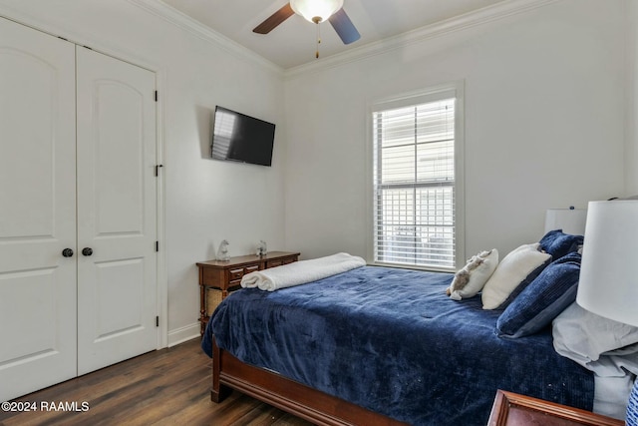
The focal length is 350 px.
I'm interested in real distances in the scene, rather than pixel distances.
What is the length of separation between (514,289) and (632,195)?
5.24ft

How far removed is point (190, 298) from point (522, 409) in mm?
3028

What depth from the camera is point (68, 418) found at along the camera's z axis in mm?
2035

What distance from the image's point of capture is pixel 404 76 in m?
3.71

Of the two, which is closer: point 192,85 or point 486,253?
point 486,253

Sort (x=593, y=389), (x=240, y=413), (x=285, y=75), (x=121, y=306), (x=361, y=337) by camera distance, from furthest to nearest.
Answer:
(x=285, y=75) → (x=121, y=306) → (x=240, y=413) → (x=361, y=337) → (x=593, y=389)

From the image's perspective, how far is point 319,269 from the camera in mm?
2619

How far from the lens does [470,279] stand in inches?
78.3

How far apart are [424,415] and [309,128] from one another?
11.8 feet

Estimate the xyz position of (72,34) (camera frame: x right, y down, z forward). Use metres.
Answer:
(-1.82, -1.32, 2.54)

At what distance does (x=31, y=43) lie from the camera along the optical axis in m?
2.34

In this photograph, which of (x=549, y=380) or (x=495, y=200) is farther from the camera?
(x=495, y=200)

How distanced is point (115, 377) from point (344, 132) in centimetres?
324

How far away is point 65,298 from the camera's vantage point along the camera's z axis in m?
2.50

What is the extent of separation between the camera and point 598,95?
2785 millimetres

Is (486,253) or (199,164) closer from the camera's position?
(486,253)

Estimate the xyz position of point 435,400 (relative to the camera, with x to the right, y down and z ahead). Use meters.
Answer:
(0.48, 0.77, 1.42)

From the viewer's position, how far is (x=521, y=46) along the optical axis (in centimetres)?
309

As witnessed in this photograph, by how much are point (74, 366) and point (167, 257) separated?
105 cm

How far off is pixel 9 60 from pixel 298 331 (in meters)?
2.53

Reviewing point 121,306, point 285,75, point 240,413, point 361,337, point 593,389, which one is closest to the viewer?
point 593,389

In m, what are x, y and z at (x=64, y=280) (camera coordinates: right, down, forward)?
(-1.84, 0.49, 2.50)

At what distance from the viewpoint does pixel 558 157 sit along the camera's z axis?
2943 millimetres
